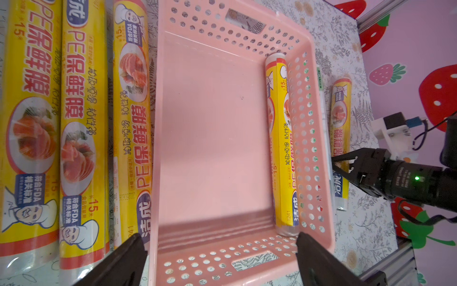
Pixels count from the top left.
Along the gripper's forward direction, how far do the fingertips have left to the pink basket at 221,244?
Roughly 0.088 m ahead of the tips.
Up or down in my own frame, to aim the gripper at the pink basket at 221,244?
It's down in the gripper's frame.
